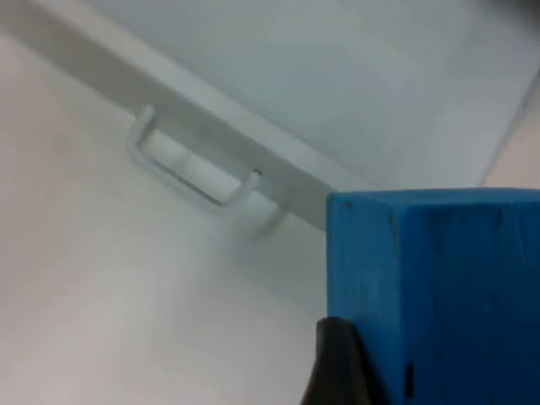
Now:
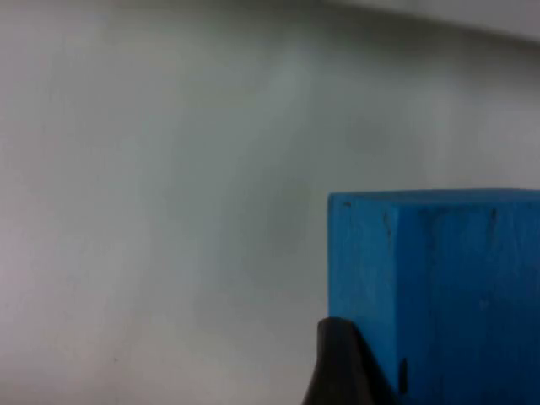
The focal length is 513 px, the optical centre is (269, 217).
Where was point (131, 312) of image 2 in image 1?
[230, 64]
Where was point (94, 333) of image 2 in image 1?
[204, 66]
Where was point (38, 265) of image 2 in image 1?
[183, 18]
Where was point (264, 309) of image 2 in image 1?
[310, 94]
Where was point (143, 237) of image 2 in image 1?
[250, 28]
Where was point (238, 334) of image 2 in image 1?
[290, 101]
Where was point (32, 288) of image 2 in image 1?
[175, 28]
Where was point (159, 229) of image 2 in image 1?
[261, 28]
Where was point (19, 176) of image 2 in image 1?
out of view
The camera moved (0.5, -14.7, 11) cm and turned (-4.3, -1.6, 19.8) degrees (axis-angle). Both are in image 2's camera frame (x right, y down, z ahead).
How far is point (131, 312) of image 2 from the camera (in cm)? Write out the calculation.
Same point in image 1: (230, 64)
Lens distortion: small
With the camera's turn undone = (230, 64) rotated by (4.3, 1.6, -19.8) degrees = (186, 43)
Shift in y = 43 - 312 = -269 px
Pixels from centre = 43 - 217 = -174 px
Depth = (focal length * move down - pixels from centre * move ahead) / shift = (513 * (-14.7) - (-174) * 11) / (-269) = (-7541.1 - (-1914)) / (-269) = -5627.1 / (-269) = 20.9 cm
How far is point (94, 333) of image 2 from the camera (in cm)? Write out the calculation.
Same point in image 1: (204, 66)
Lens distortion: small
With the camera's turn undone = (204, 66) rotated by (4.3, 1.6, -19.8) degrees = (162, 54)
Shift in y = 54 - 333 = -279 px
Pixels from centre = 54 - 217 = -163 px
Depth = (focal length * move down - pixels from centre * move ahead) / shift = (513 * (-14.7) - (-163) * 11) / (-279) = (-7541.1 - (-1793)) / (-279) = -5748.1 / (-279) = 20.6 cm
